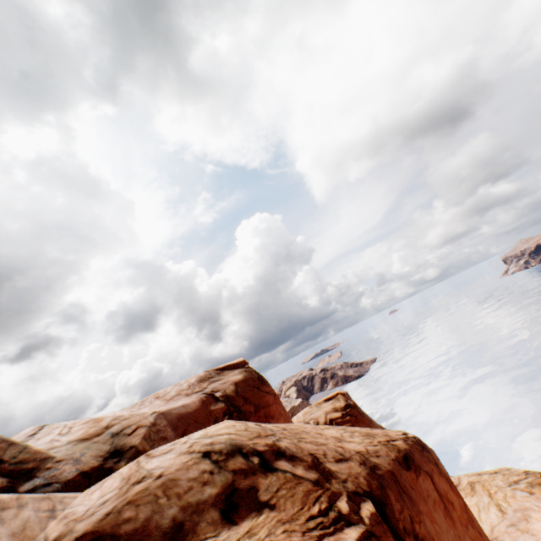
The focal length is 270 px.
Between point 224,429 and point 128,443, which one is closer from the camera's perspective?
point 224,429

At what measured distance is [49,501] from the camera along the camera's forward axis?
243 inches

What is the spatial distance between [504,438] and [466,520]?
1846 inches

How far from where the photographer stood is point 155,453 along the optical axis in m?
7.41

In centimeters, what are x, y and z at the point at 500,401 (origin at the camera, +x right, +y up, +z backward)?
(4364, -2500, -5144)

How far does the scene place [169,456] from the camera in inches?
284

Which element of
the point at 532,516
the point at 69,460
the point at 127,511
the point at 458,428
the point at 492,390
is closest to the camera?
the point at 127,511

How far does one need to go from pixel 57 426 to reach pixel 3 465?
4979mm

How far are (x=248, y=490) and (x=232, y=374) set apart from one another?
1178cm

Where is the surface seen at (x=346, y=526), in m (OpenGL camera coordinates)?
(1.59, -5.37, -5.68)

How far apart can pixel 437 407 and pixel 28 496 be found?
74847 mm

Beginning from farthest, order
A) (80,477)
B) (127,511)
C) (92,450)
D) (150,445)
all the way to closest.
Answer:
(150,445)
(92,450)
(80,477)
(127,511)

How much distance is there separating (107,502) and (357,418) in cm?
2848

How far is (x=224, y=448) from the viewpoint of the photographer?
7.49m

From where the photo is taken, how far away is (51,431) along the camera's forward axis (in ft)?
36.7

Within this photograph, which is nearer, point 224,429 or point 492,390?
point 224,429

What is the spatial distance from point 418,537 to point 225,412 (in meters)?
8.70

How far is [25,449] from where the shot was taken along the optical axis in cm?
822

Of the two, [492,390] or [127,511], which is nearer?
[127,511]

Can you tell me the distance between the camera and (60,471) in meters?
7.95

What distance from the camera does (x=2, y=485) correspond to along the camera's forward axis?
22.7ft

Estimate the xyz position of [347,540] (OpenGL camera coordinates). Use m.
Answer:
(1.50, -5.23, -5.24)

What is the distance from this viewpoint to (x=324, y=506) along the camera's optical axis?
20.4 feet
